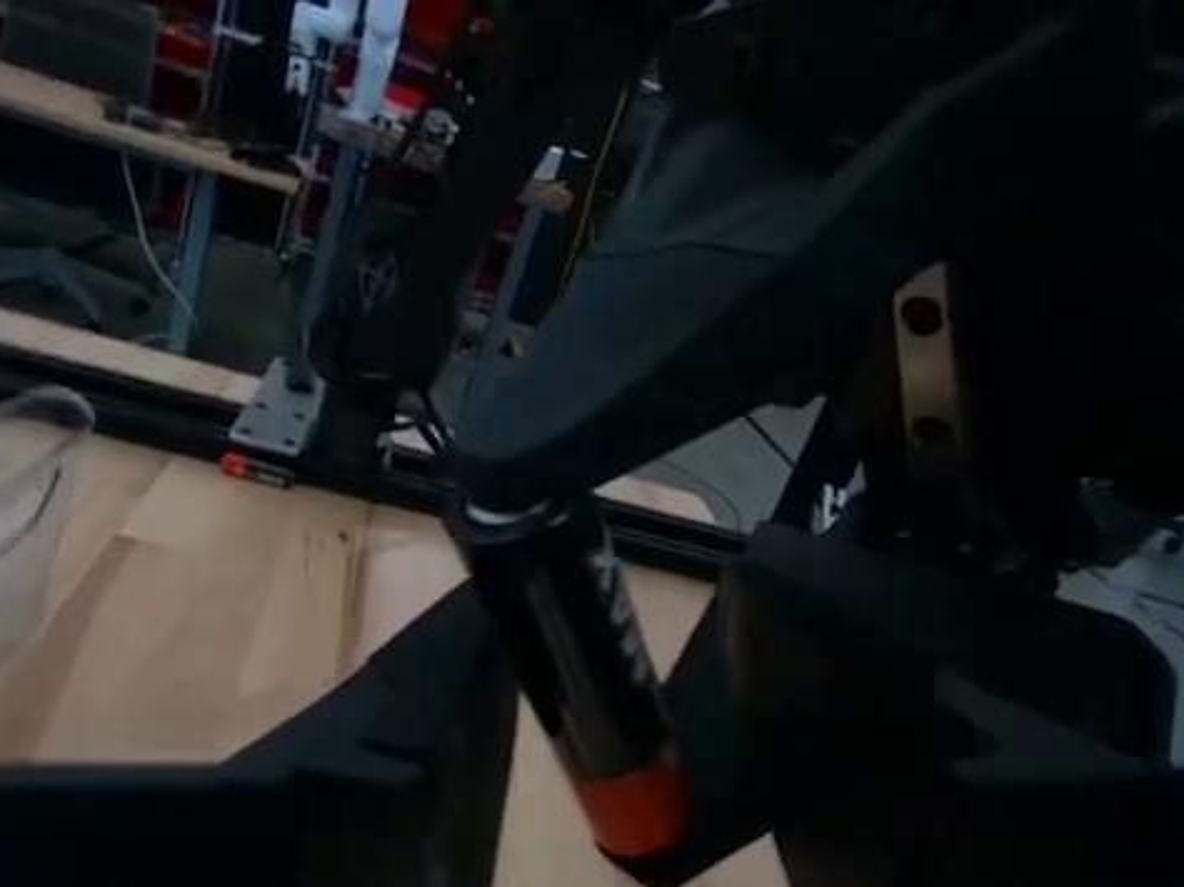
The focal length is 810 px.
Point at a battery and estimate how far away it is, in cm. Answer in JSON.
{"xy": [538, 550], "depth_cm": 7.4}
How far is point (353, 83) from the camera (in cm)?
233.9
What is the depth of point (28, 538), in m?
0.432
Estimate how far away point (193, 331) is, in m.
2.900
